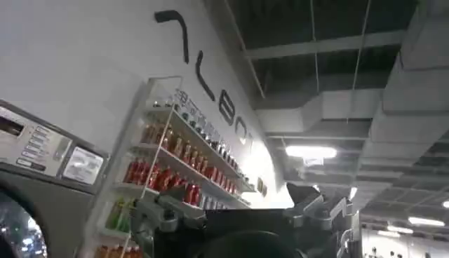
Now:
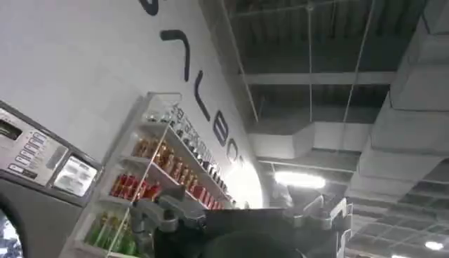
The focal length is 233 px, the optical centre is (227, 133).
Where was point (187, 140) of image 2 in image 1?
[194, 122]
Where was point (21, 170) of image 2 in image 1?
[29, 164]
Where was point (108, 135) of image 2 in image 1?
[115, 125]
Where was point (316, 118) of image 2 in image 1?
[324, 88]
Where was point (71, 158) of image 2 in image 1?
[76, 148]
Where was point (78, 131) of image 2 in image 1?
[86, 123]
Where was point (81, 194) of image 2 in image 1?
[92, 182]
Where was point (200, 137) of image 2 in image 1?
[207, 118]
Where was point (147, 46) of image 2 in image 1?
[143, 30]
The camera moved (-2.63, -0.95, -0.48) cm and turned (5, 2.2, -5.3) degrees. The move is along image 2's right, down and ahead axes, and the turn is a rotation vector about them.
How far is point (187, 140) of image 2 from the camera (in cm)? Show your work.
Same point in image 1: (194, 122)
Lens distortion: small
Corrected for the turn = (194, 122) rotated by (-5, -2.2, 5.3) degrees = (185, 139)
Parallax in x = 185 - 187 = -2 px, too small to triangulate
Estimated depth ≈ 219.8 cm
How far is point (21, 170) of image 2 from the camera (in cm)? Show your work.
Same point in image 1: (29, 164)
Lens distortion: small
Corrected for the turn = (29, 164) rotated by (-5, -2.2, 5.3) degrees = (7, 167)
Parallax in x = 7 - 21 = -14 px
Pixels from centre = 7 - 227 = -220 px
Depth = (focal length · move right - pixels from centre · move ahead) / parallax = (233 · (-2.63) - (-220) · (-0.48)) / (-14) = (-612.79 - 105.6) / (-14) = -718.39 / (-14) = 51.3 cm
